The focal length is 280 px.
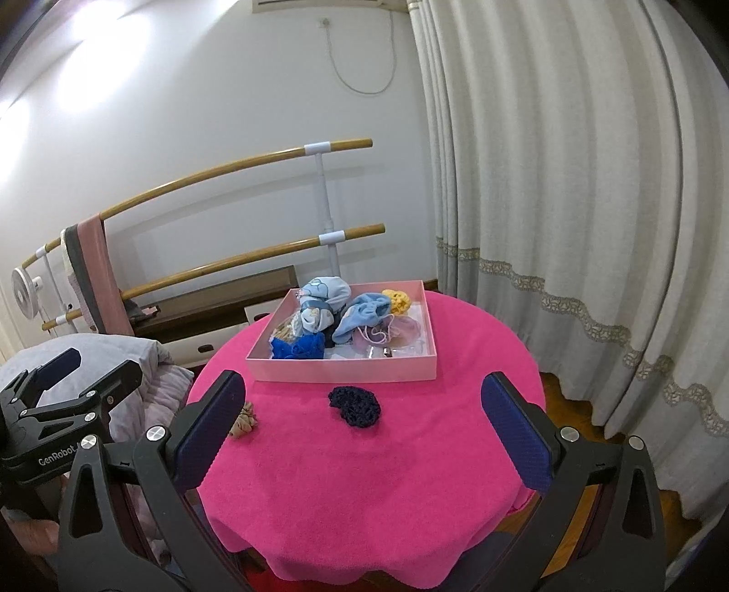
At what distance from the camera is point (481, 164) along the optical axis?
3.952 feet

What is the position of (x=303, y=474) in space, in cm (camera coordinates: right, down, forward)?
(-6.6, 21.0, 27.5)

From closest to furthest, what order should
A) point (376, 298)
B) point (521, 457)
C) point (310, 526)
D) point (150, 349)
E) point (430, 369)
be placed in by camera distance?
point (521, 457)
point (310, 526)
point (430, 369)
point (376, 298)
point (150, 349)

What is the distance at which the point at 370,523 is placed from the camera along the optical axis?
0.700 ft

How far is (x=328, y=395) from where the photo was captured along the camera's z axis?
0.369m

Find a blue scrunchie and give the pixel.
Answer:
(299,349)

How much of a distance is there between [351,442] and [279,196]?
1.570 meters

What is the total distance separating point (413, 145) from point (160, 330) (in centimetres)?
199.3

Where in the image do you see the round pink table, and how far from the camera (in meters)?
(365,478), 0.264 meters

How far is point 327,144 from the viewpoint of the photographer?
1.273 meters

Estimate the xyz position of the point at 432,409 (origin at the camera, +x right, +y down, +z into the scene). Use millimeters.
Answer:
(96, 153, 343)

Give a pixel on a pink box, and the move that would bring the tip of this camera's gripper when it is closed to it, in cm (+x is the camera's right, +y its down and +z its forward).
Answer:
(342,375), offset (-2.7, 8.2, 27.3)

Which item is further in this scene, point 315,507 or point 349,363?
point 349,363

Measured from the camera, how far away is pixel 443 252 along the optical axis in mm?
1827

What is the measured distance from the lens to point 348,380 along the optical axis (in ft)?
1.328

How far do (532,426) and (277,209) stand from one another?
1742mm

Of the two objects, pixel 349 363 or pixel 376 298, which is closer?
pixel 349 363

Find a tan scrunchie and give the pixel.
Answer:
(243, 421)

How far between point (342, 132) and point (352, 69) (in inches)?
18.21

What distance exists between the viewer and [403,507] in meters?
0.226

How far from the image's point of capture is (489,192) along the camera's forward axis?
122.2cm
